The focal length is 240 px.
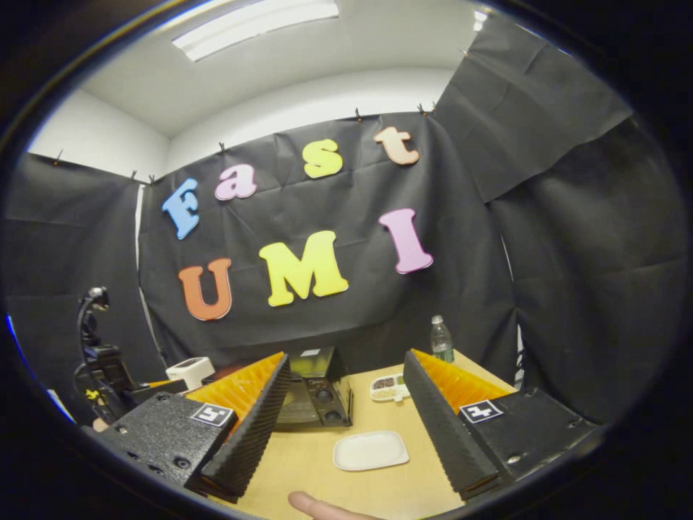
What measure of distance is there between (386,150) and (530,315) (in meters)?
1.13

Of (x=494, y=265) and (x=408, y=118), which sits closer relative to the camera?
(x=494, y=265)

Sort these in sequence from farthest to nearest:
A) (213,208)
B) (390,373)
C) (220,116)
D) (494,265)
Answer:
(220,116)
(213,208)
(494,265)
(390,373)

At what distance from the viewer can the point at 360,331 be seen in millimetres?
912

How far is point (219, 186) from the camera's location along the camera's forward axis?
40.83 inches

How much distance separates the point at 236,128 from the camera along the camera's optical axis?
141.6cm

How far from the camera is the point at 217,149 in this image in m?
1.10

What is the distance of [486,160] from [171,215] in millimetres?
1640

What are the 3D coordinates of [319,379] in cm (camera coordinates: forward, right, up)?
(42.2, -5.6, -28.5)

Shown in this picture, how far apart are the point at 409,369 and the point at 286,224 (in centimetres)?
97.2

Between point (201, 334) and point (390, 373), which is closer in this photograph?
point (390, 373)

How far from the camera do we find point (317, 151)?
1066 millimetres

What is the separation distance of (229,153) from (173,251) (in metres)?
0.70

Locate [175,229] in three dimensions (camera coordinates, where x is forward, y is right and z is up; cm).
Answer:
(100.2, -94.0, 19.8)

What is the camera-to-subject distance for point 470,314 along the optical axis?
2.913 feet

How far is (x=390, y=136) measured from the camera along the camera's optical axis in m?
1.06

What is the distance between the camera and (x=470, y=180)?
963mm

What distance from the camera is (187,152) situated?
4.612 feet

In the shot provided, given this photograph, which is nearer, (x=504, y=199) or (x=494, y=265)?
(x=504, y=199)

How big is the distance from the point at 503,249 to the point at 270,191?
115.1cm

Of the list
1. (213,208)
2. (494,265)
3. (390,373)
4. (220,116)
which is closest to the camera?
(390,373)

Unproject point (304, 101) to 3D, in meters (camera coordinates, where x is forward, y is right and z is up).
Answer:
(1.395, -0.324, 1.438)

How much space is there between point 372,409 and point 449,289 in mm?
648
